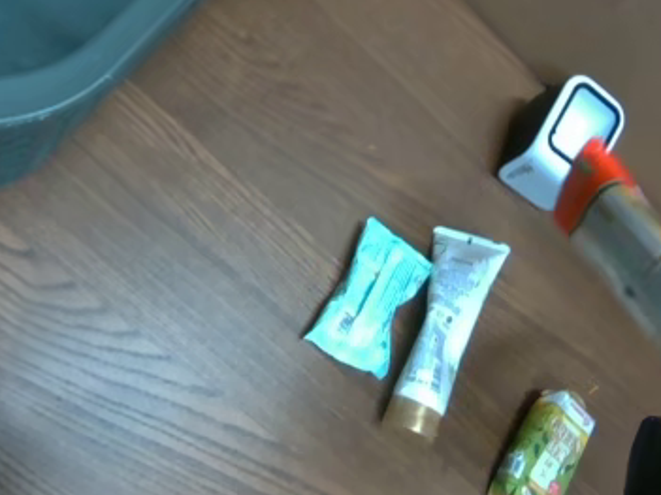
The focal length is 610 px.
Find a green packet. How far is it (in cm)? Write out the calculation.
Position in the image: (537, 467)
Opposite edges: (510, 447), (573, 473)
Size in pixels = √((573 − 510)² + (473 − 447)²) = 68 px
True size ≈ 6.6 cm
Distance = focal length × true size ÷ size in pixels = 610 × 6.6 ÷ 68 = 59.2 cm
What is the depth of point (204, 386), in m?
0.493
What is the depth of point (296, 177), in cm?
57.2
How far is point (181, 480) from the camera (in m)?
0.470
